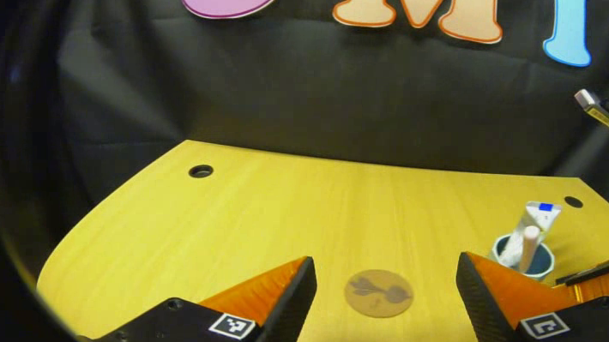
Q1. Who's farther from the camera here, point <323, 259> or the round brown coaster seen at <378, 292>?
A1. point <323, 259>

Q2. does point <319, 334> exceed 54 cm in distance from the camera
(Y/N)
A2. N

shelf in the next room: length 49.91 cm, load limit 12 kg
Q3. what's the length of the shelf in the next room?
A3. 49.91 cm

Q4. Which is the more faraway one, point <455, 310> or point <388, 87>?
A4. point <388, 87>

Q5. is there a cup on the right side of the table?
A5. yes, there is

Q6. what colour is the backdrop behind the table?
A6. black

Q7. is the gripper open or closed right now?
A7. the gripper is open.

